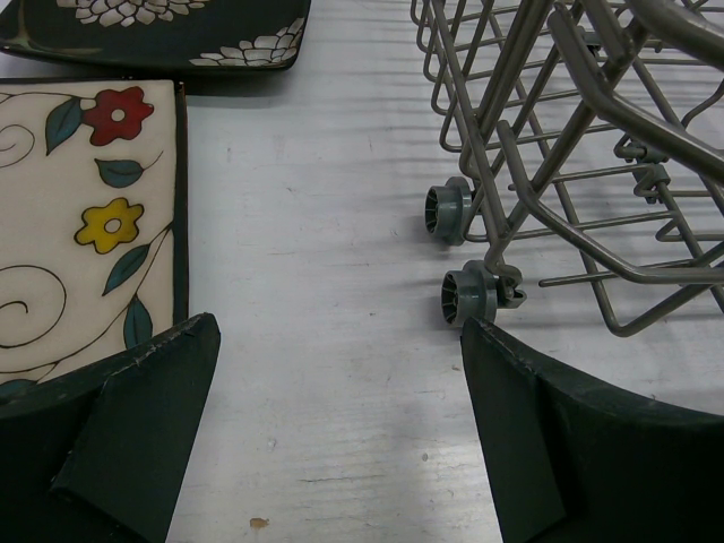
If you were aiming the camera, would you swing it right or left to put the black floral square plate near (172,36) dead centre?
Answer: left
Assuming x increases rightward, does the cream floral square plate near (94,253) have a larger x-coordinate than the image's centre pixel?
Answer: no
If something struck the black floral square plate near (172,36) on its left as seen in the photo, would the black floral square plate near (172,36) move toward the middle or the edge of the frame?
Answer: the middle
